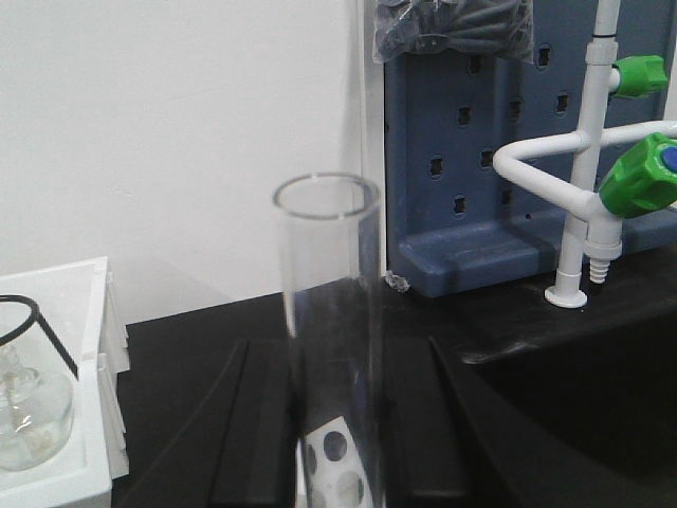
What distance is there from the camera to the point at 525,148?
500 millimetres

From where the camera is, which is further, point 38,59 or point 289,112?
point 289,112

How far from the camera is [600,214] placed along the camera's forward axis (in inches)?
14.41

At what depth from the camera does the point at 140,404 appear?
48.1cm

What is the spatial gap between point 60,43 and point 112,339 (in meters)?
0.282

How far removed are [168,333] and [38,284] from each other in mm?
145

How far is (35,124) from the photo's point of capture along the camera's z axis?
51.3 centimetres

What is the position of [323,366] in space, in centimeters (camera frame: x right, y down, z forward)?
(-0.3, 2.3, 9.4)

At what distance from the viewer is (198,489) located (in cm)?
7.1

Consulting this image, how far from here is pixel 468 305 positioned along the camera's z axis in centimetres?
61.1

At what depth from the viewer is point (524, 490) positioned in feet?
0.209

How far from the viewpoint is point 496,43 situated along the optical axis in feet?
1.784

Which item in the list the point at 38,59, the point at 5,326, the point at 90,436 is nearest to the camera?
the point at 90,436

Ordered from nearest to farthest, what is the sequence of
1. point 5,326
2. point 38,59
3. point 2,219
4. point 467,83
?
point 5,326 < point 38,59 < point 2,219 < point 467,83

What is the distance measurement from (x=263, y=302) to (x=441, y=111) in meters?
0.313

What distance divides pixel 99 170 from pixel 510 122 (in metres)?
0.475

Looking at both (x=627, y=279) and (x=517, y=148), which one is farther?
(x=627, y=279)

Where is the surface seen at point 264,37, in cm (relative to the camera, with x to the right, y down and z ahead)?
(-7.9, -20.9, 55.2)

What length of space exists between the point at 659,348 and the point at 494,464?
636 mm

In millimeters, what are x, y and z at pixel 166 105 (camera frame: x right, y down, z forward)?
(-179, -137, 545)

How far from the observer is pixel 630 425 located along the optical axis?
0.631 m

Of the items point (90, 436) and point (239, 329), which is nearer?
point (90, 436)

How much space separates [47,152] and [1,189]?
58 mm
